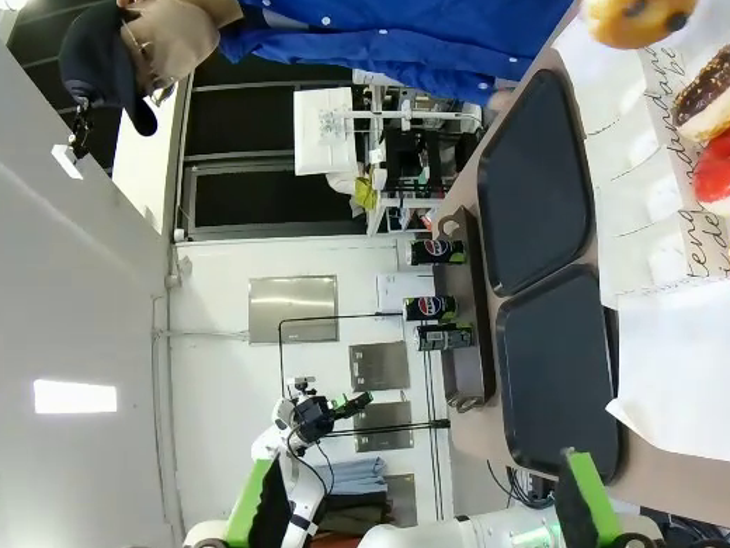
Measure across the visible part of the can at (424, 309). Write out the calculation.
Actual size ≈ 11.6 cm
Edge pixels: (403, 309), (456, 309)
Size in the image = 456 - 403 = 53 px
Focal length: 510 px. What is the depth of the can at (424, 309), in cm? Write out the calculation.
Distance from the camera = focal length · actual size / size in the image = 510 · 11.6 / 53 = 111.6 cm
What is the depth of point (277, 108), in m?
3.85
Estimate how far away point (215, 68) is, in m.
3.67
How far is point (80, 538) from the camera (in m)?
2.12
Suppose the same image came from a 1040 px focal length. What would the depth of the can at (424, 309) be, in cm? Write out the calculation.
Distance from the camera = focal length · actual size / size in the image = 1040 · 11.6 / 53 = 227.6 cm
